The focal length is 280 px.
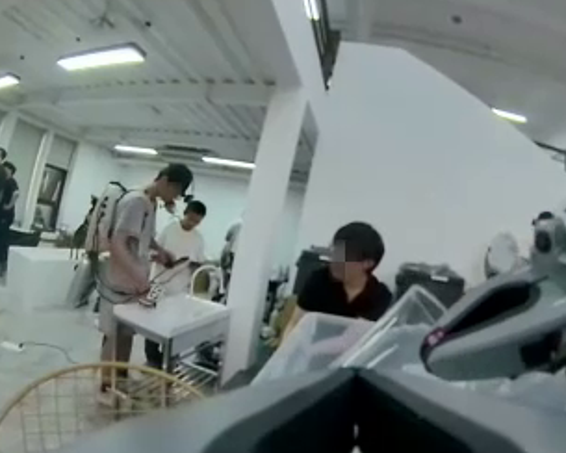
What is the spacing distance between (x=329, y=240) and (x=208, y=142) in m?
3.099

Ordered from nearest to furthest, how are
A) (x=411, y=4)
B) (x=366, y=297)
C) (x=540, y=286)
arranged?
(x=540, y=286) < (x=366, y=297) < (x=411, y=4)

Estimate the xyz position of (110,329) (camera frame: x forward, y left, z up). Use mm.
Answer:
(1732, 1163, -662)

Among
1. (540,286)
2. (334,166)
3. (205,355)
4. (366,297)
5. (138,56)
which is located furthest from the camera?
(334,166)

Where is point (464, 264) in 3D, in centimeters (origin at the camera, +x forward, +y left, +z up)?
(255.3, -192.4, -41.6)

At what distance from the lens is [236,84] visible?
2936 millimetres

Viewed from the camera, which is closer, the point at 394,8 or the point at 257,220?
the point at 257,220

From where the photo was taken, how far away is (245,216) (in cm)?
222.8

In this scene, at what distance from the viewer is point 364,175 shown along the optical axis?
2.911 metres

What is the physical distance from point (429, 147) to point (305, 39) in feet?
5.831

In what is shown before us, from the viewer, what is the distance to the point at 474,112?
106.59 inches

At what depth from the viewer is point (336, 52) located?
10.935 feet

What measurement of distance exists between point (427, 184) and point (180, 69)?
2972mm

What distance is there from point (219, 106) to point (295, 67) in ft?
6.093

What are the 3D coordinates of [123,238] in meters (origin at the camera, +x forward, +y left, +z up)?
(1.725, 1.010, -0.073)

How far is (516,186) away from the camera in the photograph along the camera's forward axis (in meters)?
2.504

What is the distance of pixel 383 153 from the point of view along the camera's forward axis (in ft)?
9.488

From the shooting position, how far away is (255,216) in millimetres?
2216

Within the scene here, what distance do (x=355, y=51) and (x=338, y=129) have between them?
1.170 meters

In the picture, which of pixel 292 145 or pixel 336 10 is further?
pixel 336 10

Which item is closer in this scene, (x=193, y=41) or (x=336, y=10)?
(x=193, y=41)

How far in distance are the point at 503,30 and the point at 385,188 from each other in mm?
4764

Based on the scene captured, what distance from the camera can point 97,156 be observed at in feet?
16.426
